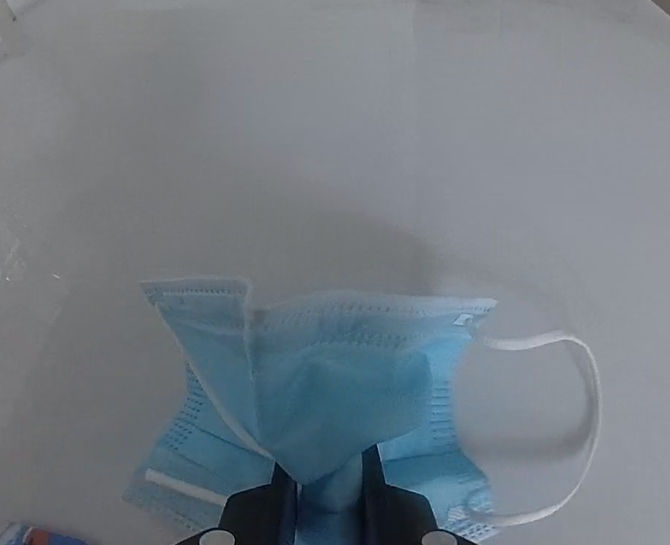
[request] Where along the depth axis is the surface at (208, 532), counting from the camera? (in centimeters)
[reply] ~7.1 centimeters.
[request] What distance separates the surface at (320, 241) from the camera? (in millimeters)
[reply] ~181 millimeters.
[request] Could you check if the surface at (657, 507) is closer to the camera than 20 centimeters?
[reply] Yep.
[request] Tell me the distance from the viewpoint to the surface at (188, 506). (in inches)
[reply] ~5.0 inches.
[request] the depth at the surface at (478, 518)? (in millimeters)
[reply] ~116 millimeters.
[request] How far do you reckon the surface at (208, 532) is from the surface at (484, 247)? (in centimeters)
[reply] ~14.1 centimeters.
